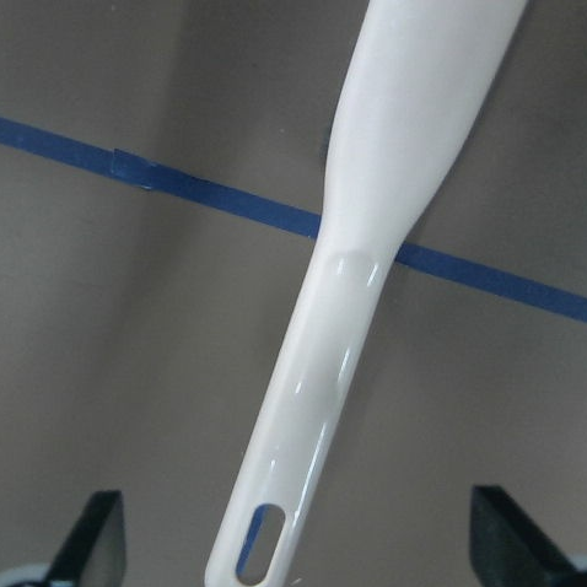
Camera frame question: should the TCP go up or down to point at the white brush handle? up
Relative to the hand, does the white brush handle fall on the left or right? right
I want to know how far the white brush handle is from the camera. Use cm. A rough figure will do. 15
